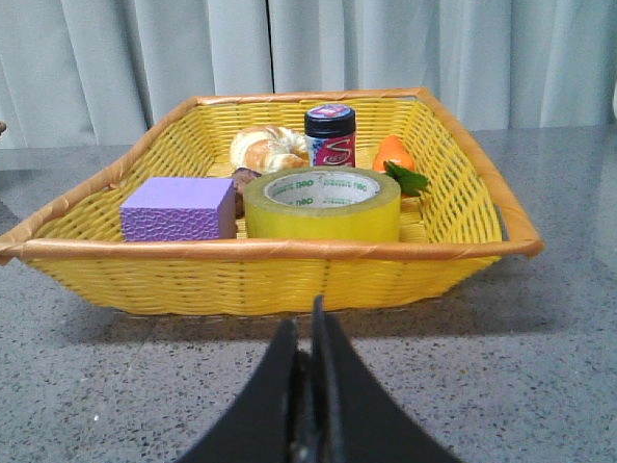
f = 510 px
Prompt: How far into the scene is the spot at pixel (609, 251), counting from the camera?
a. 14.8 inches
b. 26.2 inches
Response: a.

Prompt: How far into the scene is the dark-lidded jar near (328, 137), counting from the camera?
a. 40.9 inches
b. 18.0 inches
c. 11.9 inches
d. 27.1 inches
Response: b.

Prompt: How far into the scene is the yellow basket near (271, 262), counting from the camera?
a. 5.6 inches
b. 3.0 inches
c. 10.8 inches
d. 1.5 inches
Response: c.

Prompt: How far into the scene is the orange fruit near (396, 152), counting from the camera?
a. 18.9 inches
b. 50.5 inches
c. 30.9 inches
Response: a.

Prompt: How far into the scene is the spot at pixel (83, 213), counting from the camera?
a. 7.7 inches
b. 13.9 inches
Response: b.

